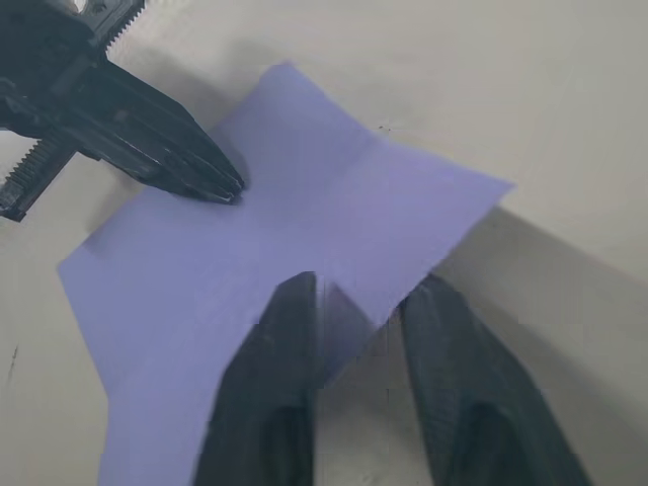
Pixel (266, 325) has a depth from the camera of 7.3 cm.
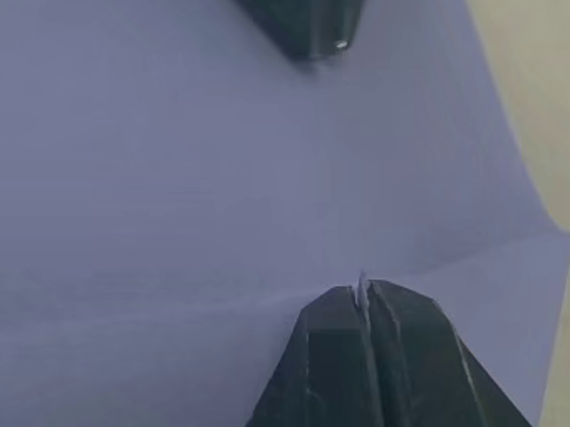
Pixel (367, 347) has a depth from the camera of 7.3 cm.
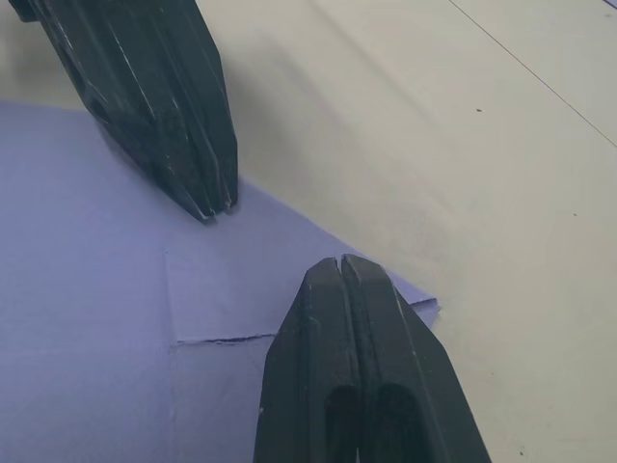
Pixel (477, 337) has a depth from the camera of 11.1 cm.
